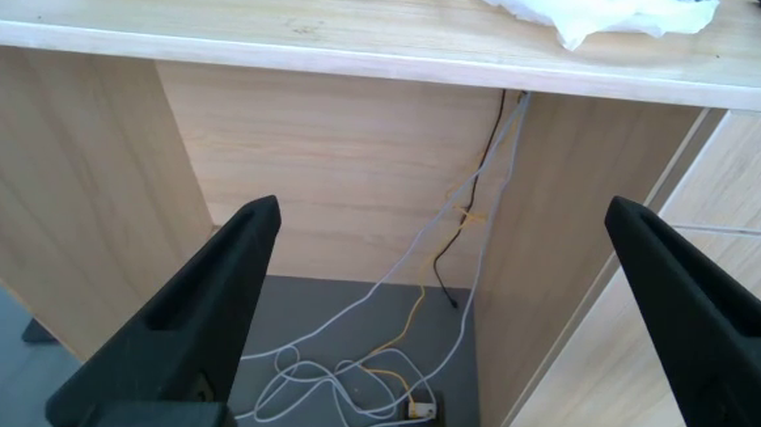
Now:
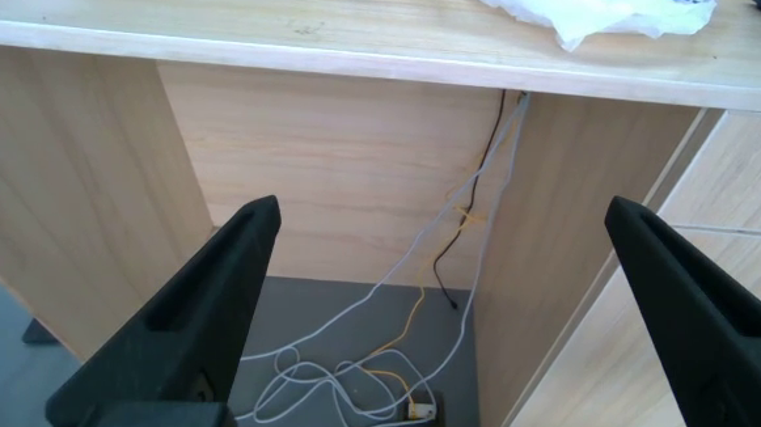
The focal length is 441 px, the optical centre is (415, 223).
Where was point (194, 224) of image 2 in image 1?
[194, 223]
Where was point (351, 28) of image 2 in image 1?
[351, 27]
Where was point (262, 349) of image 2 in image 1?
[262, 348]
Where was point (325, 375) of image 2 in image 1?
[325, 374]
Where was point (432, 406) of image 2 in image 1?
[433, 405]
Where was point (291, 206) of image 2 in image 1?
[291, 205]
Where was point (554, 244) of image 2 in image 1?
[555, 243]
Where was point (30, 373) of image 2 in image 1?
[30, 373]
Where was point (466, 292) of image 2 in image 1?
[467, 291]
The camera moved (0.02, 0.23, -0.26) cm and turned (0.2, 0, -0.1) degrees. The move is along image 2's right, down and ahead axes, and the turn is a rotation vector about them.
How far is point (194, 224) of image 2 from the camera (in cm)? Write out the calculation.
Same point in image 1: (194, 223)
Lens distortion: small
With the camera's turn undone = (194, 223) rotated by (-0.2, 0, 0.1) degrees = (194, 224)
Disparity in x = 194 - 194 = 0 px, too small to triangulate
Estimated depth ≈ 109.9 cm
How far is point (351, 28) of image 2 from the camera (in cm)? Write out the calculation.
Same point in image 1: (351, 27)
Lens distortion: small
With the camera's turn undone = (351, 27) rotated by (-0.2, 0, 0.1) degrees = (351, 29)
Disparity in y = 29 - 28 = 1 px, too small to triangulate
Estimated depth ≈ 35.8 cm
